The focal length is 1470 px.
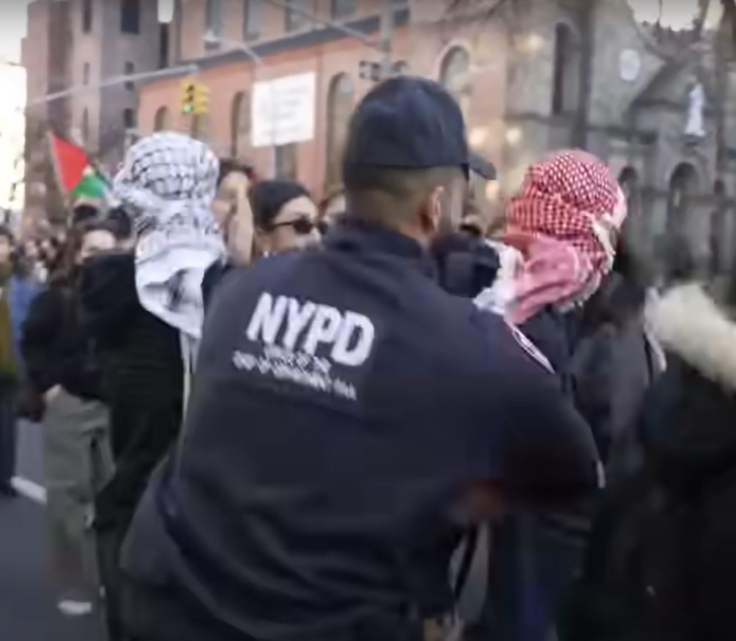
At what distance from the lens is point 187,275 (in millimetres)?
4367

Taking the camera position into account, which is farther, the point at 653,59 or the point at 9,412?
the point at 653,59

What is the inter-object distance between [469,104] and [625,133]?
3.94 m

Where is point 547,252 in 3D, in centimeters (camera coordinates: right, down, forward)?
(41, -16, 335)

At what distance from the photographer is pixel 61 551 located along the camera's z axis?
21.8 ft

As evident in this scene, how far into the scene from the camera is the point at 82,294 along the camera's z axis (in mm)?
5043

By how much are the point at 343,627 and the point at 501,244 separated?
1.71m

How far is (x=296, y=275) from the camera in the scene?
2.28 meters

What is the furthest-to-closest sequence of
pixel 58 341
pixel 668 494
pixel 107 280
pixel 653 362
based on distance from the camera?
1. pixel 58 341
2. pixel 107 280
3. pixel 653 362
4. pixel 668 494

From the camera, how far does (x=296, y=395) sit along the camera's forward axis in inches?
85.4

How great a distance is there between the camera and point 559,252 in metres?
3.35

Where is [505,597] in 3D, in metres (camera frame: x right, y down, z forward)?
(0.27, 0.54, 2.84)

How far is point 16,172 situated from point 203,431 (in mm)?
53815

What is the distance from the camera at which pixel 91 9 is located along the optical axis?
183 feet

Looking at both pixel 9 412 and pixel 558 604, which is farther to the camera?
pixel 9 412

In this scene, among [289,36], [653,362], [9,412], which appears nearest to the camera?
[653,362]

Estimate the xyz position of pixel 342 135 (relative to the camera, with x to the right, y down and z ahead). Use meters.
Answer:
(-0.05, -0.33, 2.63)

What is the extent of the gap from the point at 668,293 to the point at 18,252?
34.7ft

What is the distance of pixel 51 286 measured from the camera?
7070 millimetres

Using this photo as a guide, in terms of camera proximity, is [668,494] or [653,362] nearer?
[668,494]

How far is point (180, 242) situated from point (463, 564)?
2253 mm

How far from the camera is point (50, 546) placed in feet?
22.1

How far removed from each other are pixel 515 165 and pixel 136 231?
25472mm
